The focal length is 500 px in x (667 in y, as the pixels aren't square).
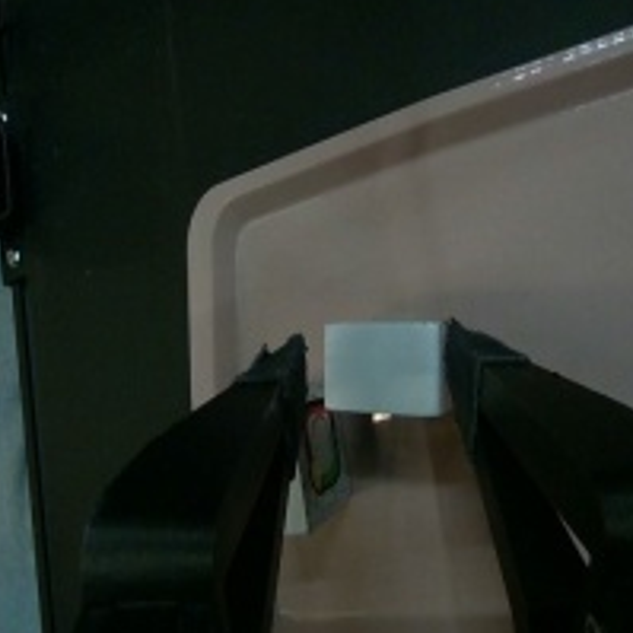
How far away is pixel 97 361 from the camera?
267mm

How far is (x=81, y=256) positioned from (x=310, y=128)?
14.1cm

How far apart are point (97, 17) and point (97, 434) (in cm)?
17.3

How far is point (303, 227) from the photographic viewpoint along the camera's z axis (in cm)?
21.9

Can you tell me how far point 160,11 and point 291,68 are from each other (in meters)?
0.087

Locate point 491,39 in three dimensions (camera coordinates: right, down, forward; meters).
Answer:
(0.069, -0.082, 0.190)

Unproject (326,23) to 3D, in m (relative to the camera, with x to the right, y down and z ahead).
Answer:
(0.004, -0.099, 0.221)

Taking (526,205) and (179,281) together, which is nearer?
(526,205)

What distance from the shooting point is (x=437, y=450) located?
0.188m

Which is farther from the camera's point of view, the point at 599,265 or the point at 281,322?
the point at 281,322

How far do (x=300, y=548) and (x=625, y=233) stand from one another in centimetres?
15.4

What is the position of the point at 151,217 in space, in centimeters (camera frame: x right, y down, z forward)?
(-8.3, -3.8, 25.8)

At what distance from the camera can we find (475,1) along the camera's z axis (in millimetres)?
193

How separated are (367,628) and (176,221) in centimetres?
16.4

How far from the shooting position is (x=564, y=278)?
17.2 centimetres

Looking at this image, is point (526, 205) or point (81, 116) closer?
point (526, 205)

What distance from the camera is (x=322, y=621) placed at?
0.668 ft

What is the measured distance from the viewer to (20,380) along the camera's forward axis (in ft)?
0.944

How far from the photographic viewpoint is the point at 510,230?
18.1 cm

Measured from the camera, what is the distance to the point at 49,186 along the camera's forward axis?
291 millimetres

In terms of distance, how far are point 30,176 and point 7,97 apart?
4.6 centimetres
